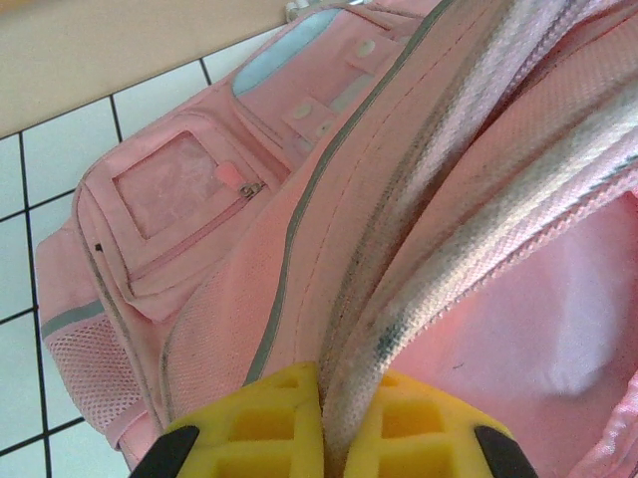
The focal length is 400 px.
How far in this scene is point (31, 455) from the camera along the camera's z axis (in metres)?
0.28

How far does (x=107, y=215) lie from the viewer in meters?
0.30

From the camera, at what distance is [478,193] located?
59 millimetres

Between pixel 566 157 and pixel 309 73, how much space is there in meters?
0.27

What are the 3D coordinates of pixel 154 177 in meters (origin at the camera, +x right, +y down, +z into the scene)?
(-0.123, -0.048, 0.295)

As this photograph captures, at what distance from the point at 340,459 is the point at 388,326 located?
2.3 centimetres

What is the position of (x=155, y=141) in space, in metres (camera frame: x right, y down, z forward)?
(-0.126, -0.077, 0.306)

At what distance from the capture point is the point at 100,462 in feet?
0.88

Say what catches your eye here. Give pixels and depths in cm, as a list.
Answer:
- pale reflective strip (450, 239): 5.9 cm

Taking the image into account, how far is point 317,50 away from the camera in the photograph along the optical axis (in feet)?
1.01

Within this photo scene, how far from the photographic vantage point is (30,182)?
1.223ft

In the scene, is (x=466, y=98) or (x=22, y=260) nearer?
(x=466, y=98)

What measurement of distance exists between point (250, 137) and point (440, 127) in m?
0.24

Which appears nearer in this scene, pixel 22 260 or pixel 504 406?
pixel 504 406

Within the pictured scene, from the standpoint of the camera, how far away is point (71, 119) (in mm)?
396

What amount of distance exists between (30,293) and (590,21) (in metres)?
0.40

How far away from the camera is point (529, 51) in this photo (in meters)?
0.07
